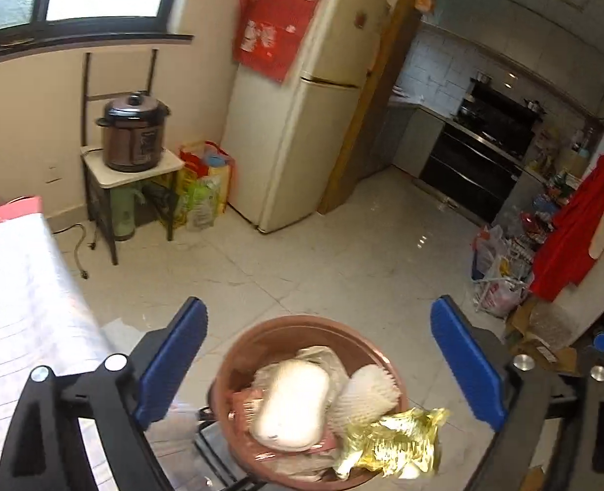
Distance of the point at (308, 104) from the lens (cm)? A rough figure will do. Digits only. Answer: 124
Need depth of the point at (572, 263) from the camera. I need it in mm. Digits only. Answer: 1123
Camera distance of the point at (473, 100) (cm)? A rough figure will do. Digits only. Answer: 256
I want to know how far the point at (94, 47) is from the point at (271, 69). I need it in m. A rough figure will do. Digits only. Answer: 0.83
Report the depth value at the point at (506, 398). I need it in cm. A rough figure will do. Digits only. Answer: 6
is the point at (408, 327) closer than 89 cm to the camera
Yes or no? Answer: no
